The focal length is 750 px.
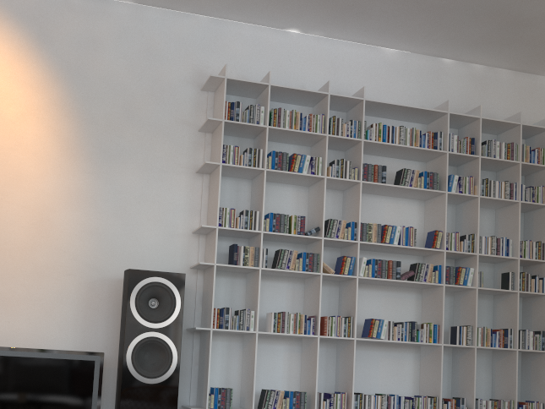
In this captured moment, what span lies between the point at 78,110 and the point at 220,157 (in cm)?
78

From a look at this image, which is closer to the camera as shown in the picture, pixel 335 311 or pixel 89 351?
pixel 89 351

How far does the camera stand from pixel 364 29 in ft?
14.1

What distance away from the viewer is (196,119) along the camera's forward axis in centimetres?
409

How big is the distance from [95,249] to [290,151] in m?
1.21

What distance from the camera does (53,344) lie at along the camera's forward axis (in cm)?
362

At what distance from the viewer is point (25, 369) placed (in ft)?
11.1

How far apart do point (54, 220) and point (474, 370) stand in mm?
2387

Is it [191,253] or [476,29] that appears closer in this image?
[191,253]

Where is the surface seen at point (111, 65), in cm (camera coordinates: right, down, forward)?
(-85, -73, 399)

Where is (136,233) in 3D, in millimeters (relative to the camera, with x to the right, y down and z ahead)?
(-707, 151, 3861)

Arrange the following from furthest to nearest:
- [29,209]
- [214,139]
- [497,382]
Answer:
[497,382] > [214,139] > [29,209]

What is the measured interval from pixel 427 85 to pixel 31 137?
230cm

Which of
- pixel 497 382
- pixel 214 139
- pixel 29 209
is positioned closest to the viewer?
pixel 29 209

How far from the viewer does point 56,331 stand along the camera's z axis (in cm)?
364

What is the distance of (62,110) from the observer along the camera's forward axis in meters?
3.86

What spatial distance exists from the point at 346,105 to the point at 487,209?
1090 mm

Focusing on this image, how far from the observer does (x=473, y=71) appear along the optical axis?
471cm

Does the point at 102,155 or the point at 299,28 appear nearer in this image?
the point at 102,155

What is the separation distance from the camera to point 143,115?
13.1ft

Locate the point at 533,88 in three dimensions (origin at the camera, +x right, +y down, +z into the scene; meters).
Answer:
(1.60, -0.70, 4.83)

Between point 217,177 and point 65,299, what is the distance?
0.99 m

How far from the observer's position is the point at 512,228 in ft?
14.4
